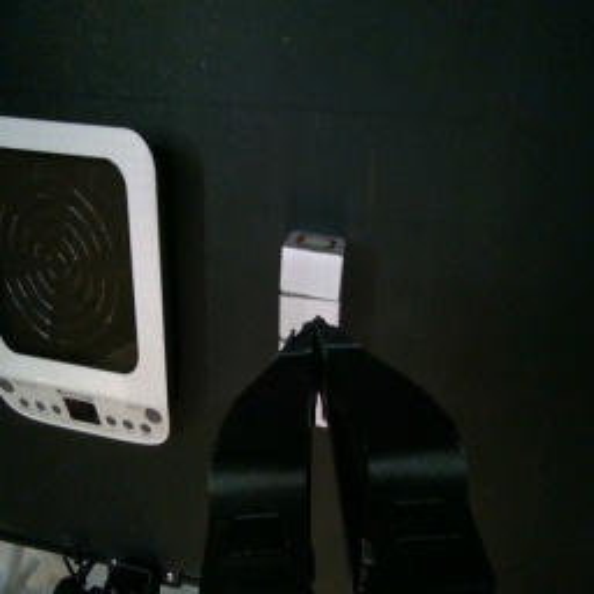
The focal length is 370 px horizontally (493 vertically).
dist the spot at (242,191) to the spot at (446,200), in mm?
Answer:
I get 131 mm.
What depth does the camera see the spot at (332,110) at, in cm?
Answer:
Depth: 22.3 cm.
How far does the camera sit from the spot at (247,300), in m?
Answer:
Roughly 0.262 m from the viewpoint.
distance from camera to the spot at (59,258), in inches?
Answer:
Somewhere near 9.6 in.
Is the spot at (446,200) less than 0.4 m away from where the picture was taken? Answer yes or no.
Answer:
yes
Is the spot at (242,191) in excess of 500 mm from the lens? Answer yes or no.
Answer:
no
